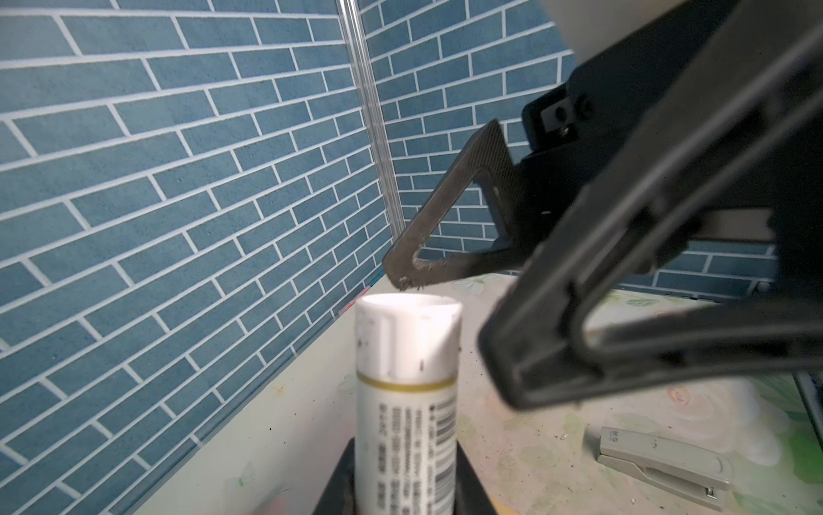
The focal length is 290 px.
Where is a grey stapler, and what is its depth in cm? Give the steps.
Pixel: (663, 468)
Edge pixels: (648, 483), (666, 438)
Span in the image = sqrt((666 - 648)^2 + (483 - 438)^2) = 48 px
Physical span ≈ 5.0 cm
Distance = focal length * physical span / span in the image = 290 * 5.0 / 48 = 30.2 cm
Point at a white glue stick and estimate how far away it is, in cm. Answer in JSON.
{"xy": [407, 392], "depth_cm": 5.9}
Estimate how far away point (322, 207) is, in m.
0.65
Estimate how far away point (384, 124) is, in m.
0.72
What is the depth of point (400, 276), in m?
0.13
